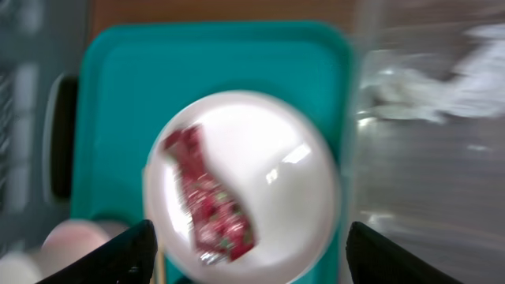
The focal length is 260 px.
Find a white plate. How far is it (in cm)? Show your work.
Position in the image: (269, 158)
Opposite edges: (144, 187), (338, 187)
Apparent size = 338 - 144 = 194 px
Actual size ≈ 19.0 cm
Distance from the camera = focal length · actual size / apparent size = 260 · 19.0 / 194 = 25.5 cm
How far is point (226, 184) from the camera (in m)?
0.25
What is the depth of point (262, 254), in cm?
24.6
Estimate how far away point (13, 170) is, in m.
0.27
